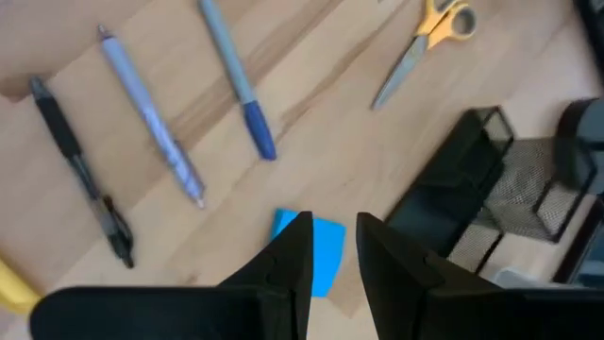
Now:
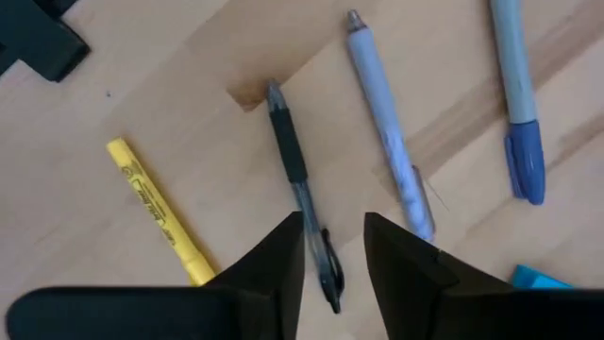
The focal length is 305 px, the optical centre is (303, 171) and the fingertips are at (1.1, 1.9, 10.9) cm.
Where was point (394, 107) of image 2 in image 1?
[148, 95]
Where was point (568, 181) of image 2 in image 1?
[295, 144]
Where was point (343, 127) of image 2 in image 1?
[110, 113]
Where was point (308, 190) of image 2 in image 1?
[84, 163]
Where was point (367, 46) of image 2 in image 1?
[117, 51]
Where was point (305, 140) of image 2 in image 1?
[77, 124]
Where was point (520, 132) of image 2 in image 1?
[247, 110]
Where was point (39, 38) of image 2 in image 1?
out of view
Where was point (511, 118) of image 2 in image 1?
[241, 101]
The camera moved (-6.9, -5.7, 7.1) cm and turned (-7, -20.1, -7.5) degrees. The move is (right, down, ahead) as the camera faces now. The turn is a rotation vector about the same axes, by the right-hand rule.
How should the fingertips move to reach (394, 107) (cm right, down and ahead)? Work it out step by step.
Same point in image 1: (148, 95)
Lens distortion: small
Corrected for the turn = (148, 95) rotated by (7, 20.1, 7.5) degrees = (275, 52)
Disparity in x = 275 - 394 = -119 px
Pixels from centre = 275 - 303 = -28 px
Depth = (focal length · move right - pixels from centre · move ahead) / disparity = (305 · (-6.9) - (-28) · 7.1) / (-119) = (-2104.5 - (-198.8)) / (-119) = -1905.7 / (-119) = 16.0 cm
Right of the camera = (x - centre x) · depth / focal length = (394 - 303) · 16.0 / 305 = 4.8 cm
Down from the camera = (y - centre y) · depth / focal length = (107 - 171) · 16.0 / 305 = -3.4 cm
From the fingertips = (right, down, depth) - fingertips = (4.8, -3.4, 16.0) - (1.1, 1.9, 10.9) = (3.7, -5.3, 5.1) cm
Is that point where the fingertips would close? no
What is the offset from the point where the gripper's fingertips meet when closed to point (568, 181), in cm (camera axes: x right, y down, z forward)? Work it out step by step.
Same point in image 1: (295, 144)
Lens distortion: small
Corrected for the turn = (295, 144) rotated by (7, 20.1, 7.5) degrees = (413, 109)
Disparity in x = 413 - 568 = -155 px
Pixels from centre = 413 - 303 = 110 px
Depth = (focal length · move right - pixels from centre · move ahead) / disparity = (305 · (-6.9) - 110 · 7.1) / (-155) = (-2104.5 - 781) / (-155) = -2885.5 / (-155) = 18.6 cm
Right of the camera ≈ 16.4 cm
Down from the camera ≈ 0.6 cm
From the fingertips = (right, down, depth) - fingertips = (16.4, 0.6, 18.6) - (1.1, 1.9, 10.9) = (15.3, -1.3, 7.7) cm
Is that point where the fingertips would close? no
